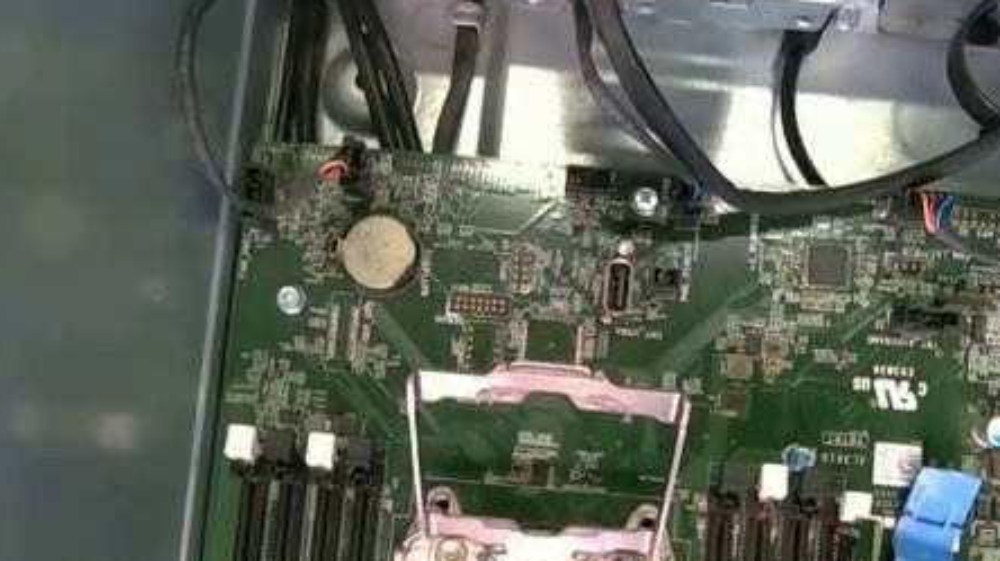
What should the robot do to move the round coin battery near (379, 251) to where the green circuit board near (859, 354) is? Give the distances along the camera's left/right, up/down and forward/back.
Right: 130 mm, down: 28 mm and forward: 4 mm
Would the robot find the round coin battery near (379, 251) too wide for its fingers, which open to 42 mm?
No
